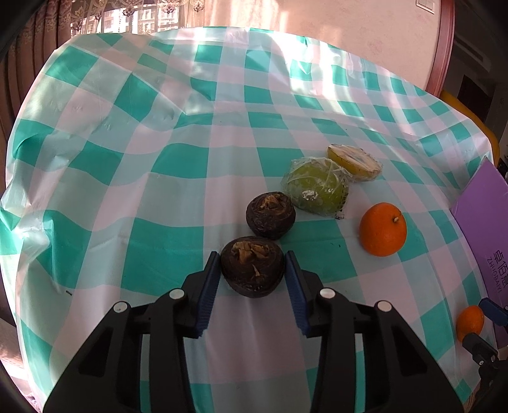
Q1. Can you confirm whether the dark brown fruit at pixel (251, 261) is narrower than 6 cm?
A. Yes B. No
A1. A. Yes

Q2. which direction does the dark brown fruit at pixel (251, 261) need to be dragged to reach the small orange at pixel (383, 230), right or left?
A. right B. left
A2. A. right

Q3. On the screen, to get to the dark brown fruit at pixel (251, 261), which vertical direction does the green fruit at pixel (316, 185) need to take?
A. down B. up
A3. A. down

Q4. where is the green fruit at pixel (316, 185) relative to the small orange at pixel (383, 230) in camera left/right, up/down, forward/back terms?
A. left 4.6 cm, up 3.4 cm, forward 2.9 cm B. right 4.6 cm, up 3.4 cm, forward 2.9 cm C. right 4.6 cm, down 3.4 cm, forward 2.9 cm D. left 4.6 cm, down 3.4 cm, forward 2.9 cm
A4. A. left 4.6 cm, up 3.4 cm, forward 2.9 cm

